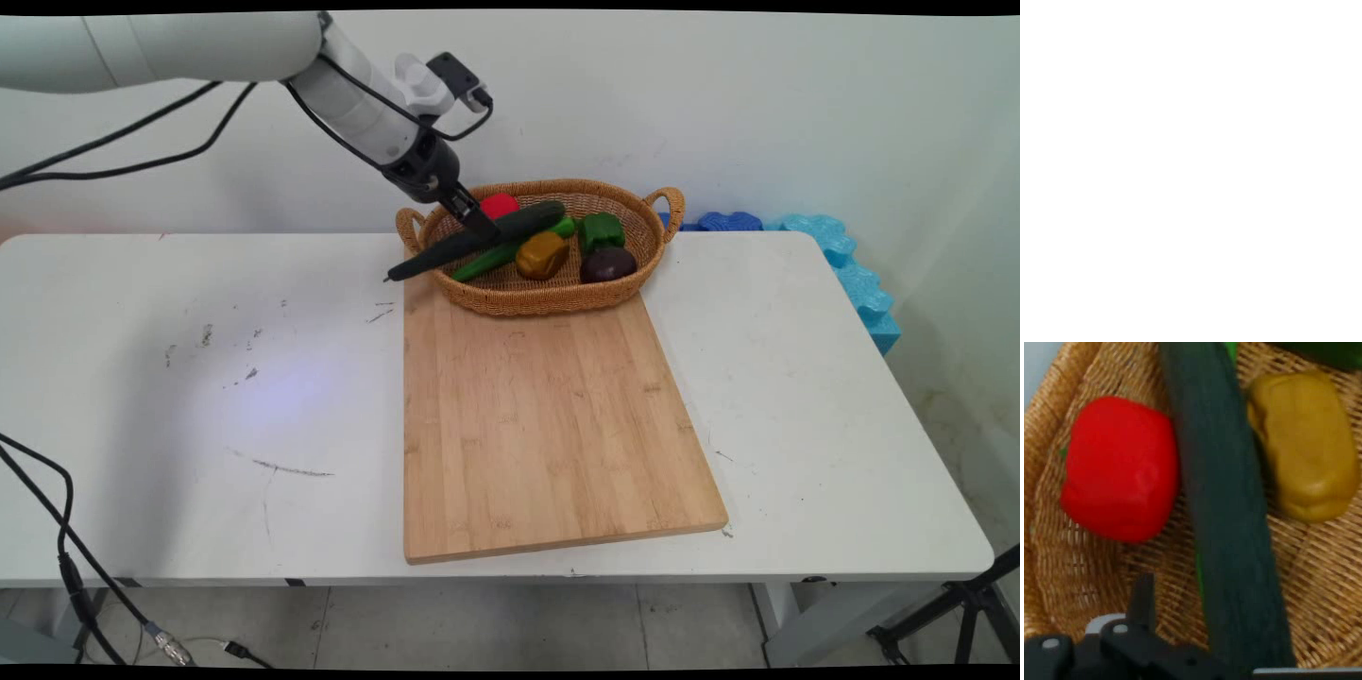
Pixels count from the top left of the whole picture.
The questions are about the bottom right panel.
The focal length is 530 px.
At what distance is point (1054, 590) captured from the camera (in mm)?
293

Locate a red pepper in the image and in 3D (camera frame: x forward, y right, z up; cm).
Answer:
(1122,469), at (27.5, -3.7, 2.2)

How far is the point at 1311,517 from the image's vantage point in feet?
0.943

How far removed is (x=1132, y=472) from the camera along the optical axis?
27.5 centimetres

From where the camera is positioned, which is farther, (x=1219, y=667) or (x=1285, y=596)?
(x=1285, y=596)

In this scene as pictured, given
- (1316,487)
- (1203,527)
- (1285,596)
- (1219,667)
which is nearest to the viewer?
(1219,667)

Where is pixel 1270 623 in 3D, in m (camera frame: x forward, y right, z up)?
(0.225, 0.033, -0.048)

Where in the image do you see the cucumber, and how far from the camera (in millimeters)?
(1222, 508), 245 millimeters

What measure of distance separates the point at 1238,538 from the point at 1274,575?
0.023 m

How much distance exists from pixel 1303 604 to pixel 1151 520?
0.103 m

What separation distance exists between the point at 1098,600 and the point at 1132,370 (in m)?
0.149

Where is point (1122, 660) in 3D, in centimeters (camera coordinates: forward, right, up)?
(12.5, -1.7, -3.6)

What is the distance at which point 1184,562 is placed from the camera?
329 millimetres

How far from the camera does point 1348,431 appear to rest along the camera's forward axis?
28.6 cm

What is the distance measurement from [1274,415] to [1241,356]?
0.282 feet

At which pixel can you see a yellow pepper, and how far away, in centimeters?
(1305, 446), 28.3 centimeters

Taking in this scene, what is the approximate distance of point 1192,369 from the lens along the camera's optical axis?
0.911ft

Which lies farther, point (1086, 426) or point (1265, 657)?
point (1086, 426)

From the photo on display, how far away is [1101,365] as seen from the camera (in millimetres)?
332

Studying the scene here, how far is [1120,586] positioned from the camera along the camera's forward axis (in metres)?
0.326
